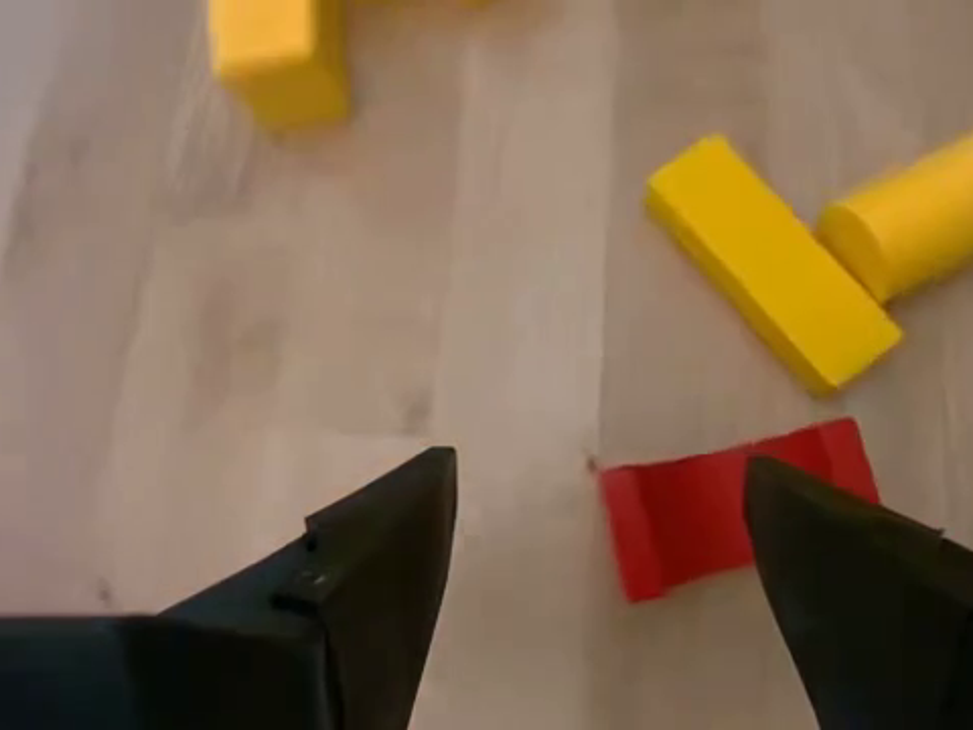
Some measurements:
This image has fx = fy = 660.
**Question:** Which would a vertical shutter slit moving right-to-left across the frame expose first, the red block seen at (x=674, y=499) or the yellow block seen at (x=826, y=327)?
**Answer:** the yellow block

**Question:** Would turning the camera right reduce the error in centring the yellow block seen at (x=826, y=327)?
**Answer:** yes

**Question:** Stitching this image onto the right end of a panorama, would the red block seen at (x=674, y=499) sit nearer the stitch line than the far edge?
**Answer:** no

